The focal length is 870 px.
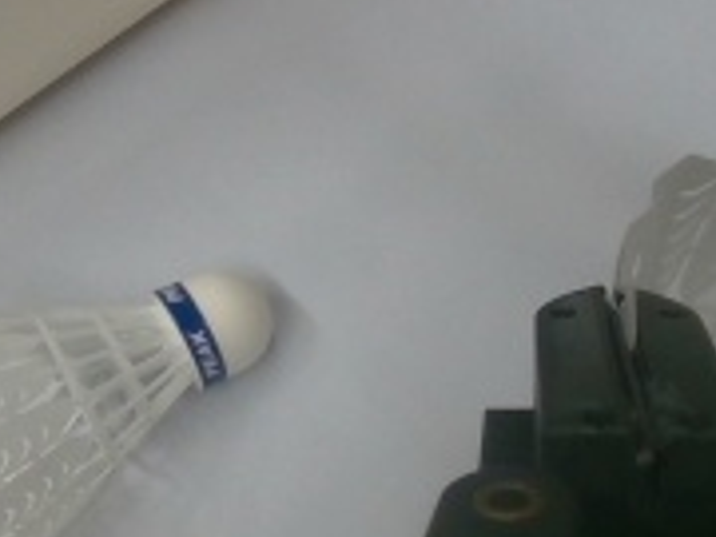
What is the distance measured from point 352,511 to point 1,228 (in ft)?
0.421

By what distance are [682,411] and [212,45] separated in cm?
22.2

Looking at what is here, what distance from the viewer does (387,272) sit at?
9.00 inches

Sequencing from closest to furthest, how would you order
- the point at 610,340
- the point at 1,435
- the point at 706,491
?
the point at 706,491 → the point at 610,340 → the point at 1,435

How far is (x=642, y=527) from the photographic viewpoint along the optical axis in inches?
3.02

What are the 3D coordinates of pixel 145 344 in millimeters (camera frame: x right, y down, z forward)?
(-45, 17, 201)

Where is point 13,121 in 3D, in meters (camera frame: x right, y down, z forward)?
(-0.097, -0.042, 0.274)

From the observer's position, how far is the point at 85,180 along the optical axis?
0.260 meters

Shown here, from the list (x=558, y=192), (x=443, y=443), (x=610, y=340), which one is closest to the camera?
(x=610, y=340)

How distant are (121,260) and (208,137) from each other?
0.141 feet

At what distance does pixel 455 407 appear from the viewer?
0.682ft

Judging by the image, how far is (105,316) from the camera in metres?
0.203

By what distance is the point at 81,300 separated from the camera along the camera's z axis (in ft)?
0.798

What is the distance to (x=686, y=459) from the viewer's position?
7.5 cm

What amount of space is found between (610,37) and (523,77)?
2.9 cm

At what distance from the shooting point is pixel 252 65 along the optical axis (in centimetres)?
26.8

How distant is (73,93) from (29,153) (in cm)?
2.2

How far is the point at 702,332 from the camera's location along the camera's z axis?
0.102 meters

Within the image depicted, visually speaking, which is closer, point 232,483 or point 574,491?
point 574,491

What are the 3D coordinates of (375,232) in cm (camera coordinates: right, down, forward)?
(0.6, -0.9, 23.5)

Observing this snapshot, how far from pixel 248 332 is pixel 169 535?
0.051 metres

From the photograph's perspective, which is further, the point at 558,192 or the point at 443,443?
the point at 558,192

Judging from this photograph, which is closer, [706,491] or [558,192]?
[706,491]
